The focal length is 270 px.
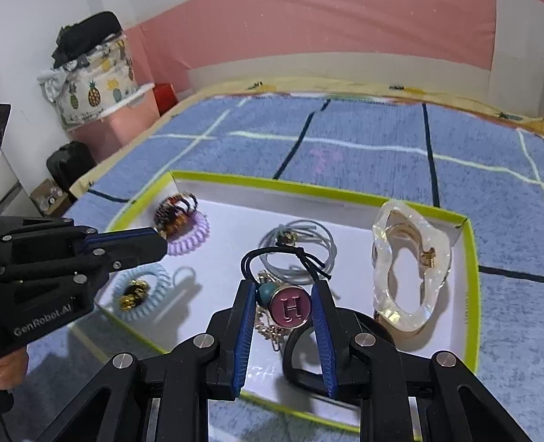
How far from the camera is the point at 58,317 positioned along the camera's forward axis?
0.085m

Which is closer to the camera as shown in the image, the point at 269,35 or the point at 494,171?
the point at 494,171

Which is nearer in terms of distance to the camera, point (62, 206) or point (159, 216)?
point (159, 216)

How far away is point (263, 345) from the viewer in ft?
0.506

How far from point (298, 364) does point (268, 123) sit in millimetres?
321

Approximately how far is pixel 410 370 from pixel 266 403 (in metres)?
0.093

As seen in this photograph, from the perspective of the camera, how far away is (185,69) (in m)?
1.503

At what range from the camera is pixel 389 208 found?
0.166 m

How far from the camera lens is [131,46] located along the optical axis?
1.383m

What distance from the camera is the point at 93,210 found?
0.303 meters

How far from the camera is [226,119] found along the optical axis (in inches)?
16.45

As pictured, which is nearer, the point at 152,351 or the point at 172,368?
the point at 172,368

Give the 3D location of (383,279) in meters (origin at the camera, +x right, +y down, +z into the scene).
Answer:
(0.060, 0.032, 0.136)

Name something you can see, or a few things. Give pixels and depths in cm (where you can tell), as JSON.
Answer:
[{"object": "black bag", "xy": [67, 163], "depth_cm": 111.0}, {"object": "pineapple bag", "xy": [103, 98], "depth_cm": 104.9}, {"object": "lime-edged white tray", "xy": [469, 260], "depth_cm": 14.1}, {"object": "black band", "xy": [305, 361]}, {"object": "blue coil tie", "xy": [142, 291]}]

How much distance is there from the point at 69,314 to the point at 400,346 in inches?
7.01

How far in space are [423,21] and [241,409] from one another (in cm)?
136.5

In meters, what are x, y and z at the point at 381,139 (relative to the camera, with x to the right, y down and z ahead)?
(0.133, -0.101, 0.302)

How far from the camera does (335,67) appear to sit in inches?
45.40
